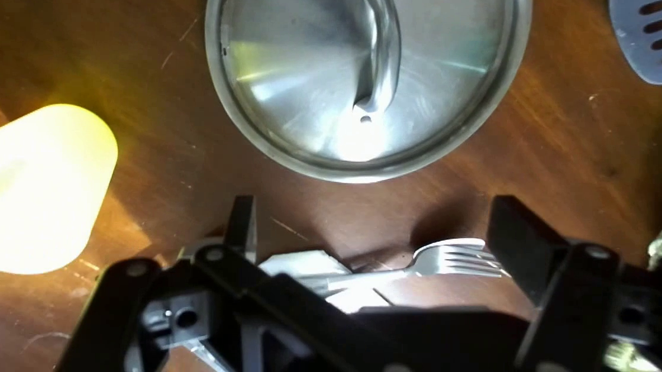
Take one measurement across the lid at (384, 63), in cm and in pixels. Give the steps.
Physical size ≈ 19.1 cm
Opposite edges: (209, 63), (519, 63)
Size in the image = 519 − 209 = 310 px
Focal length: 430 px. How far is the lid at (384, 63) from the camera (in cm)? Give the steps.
Distance from the camera = focal length × physical size ÷ size in the image = 430 × 19.1 ÷ 310 = 26.5 cm
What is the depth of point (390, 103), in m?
0.286
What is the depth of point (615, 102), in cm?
29.3
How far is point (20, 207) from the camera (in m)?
0.218
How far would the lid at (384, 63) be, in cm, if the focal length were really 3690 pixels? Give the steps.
Distance from the camera = focal length × physical size ÷ size in the image = 3690 × 19.1 ÷ 310 = 227.4 cm
